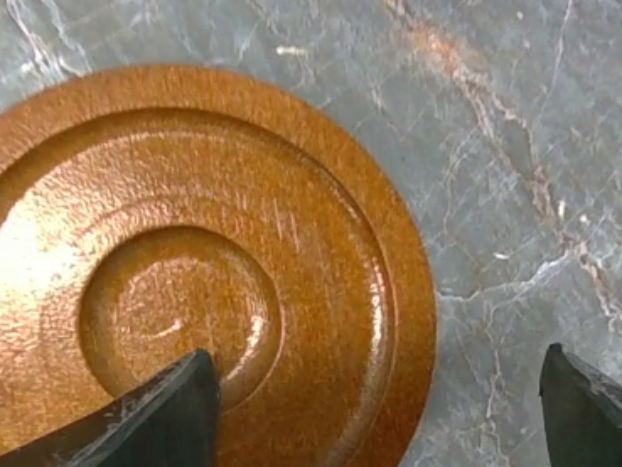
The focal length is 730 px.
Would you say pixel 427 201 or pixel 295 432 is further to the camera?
pixel 427 201

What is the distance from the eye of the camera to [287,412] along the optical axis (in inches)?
6.17

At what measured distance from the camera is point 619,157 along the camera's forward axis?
0.625 ft

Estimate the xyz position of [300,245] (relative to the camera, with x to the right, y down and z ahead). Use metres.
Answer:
(-0.002, 0.003, 0.163)

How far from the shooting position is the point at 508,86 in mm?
187

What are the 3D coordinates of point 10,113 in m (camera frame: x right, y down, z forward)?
(-0.059, -0.023, 0.152)

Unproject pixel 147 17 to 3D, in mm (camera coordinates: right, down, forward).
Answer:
(-36, -48, 172)

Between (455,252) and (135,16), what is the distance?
0.092 meters

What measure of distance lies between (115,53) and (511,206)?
10.0 centimetres

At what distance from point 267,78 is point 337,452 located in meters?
0.087

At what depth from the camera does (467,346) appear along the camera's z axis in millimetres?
175

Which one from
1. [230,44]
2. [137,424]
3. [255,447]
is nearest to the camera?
[137,424]

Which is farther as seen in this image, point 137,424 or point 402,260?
point 402,260

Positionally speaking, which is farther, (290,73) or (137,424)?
(290,73)

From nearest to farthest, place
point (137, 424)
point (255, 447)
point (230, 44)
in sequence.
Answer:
point (137, 424)
point (255, 447)
point (230, 44)

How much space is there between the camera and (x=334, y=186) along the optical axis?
0.544 feet

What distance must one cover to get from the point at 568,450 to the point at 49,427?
9.9cm

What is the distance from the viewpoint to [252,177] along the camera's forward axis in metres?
0.163

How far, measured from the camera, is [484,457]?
0.172 meters

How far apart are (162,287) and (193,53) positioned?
0.055m

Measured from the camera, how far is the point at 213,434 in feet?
0.468

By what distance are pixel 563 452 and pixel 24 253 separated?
0.362ft

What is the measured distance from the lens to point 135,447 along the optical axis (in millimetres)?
99
